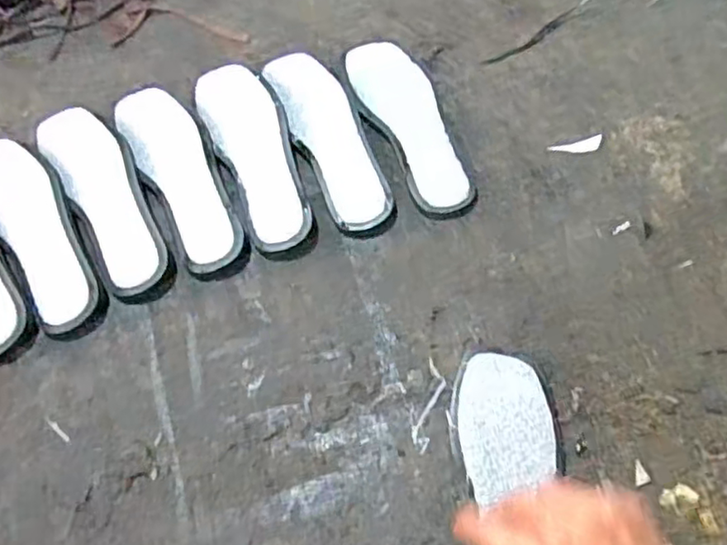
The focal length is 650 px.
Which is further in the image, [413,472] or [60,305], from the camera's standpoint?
[60,305]

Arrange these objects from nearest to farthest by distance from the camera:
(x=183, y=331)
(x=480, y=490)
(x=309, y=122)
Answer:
(x=480, y=490) < (x=183, y=331) < (x=309, y=122)

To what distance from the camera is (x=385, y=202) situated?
0.610 meters

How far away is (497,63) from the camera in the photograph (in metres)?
0.697

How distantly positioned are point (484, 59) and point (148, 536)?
561mm

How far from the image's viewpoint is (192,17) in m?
0.737

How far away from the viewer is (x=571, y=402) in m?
0.534

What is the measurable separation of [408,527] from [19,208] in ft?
1.479

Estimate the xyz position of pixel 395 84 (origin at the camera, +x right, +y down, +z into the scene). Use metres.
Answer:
(0.033, -0.196, 0.672)

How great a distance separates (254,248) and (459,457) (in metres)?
0.259

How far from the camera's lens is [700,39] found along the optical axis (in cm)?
70.7

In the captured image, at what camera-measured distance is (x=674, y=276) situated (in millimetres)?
579

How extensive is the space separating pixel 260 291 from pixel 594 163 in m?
0.348

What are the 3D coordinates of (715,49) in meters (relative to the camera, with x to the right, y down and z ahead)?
(0.382, -0.242, 0.700)

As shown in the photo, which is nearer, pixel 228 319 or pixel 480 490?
pixel 480 490

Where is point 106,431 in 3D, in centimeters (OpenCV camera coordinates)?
(-21.0, 13.0, 52.7)

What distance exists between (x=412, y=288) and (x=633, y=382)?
0.202 metres

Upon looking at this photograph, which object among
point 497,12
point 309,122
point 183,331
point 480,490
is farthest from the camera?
point 497,12

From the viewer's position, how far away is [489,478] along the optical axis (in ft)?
1.617

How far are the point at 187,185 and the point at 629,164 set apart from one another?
43.4 cm

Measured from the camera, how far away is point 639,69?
2.259 ft

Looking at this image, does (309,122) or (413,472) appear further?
(309,122)

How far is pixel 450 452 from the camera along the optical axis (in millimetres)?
510
